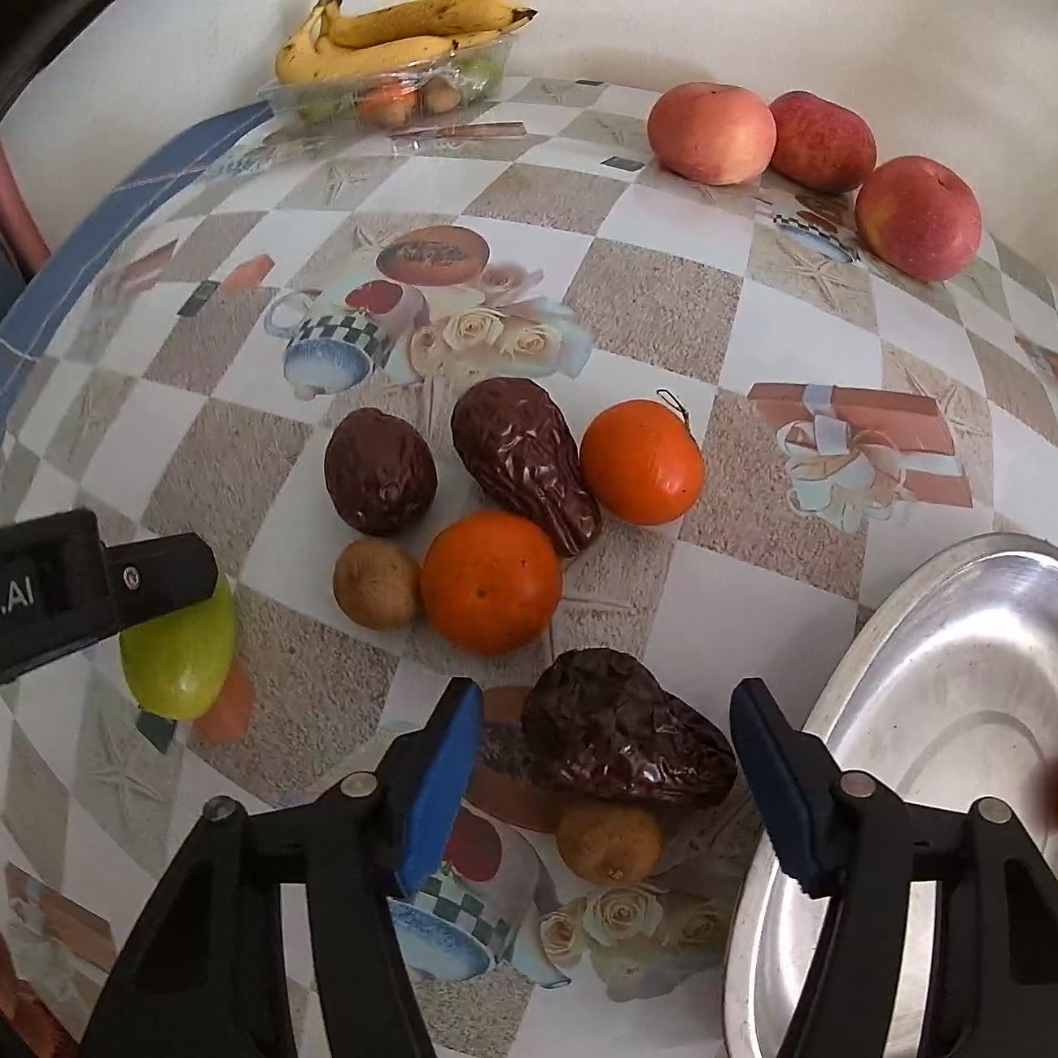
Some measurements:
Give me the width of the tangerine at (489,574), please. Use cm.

3.4 cm

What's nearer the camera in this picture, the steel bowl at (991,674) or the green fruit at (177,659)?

The green fruit

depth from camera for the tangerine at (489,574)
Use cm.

11.0 cm

